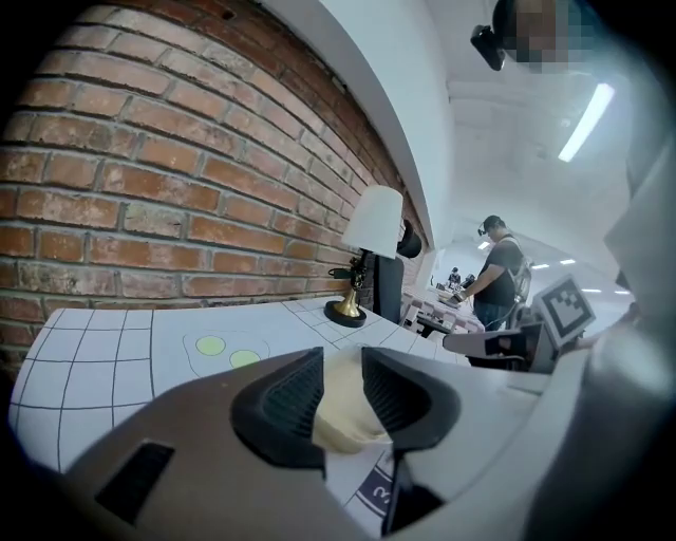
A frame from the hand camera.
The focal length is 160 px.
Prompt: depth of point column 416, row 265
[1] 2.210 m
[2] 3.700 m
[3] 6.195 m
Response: [1]

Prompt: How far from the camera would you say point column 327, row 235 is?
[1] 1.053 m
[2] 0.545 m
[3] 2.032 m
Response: [2]

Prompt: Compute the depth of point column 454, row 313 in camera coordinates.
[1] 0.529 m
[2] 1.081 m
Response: [2]

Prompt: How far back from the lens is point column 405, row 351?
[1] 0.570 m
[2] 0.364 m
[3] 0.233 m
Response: [2]

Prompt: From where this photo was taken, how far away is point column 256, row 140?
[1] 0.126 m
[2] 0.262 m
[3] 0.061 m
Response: [2]

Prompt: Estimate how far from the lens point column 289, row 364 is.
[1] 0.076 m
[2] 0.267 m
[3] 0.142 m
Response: [1]

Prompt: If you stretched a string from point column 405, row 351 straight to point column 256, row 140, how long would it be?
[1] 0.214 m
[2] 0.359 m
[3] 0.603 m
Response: [3]

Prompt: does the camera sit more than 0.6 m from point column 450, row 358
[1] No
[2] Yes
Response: [1]

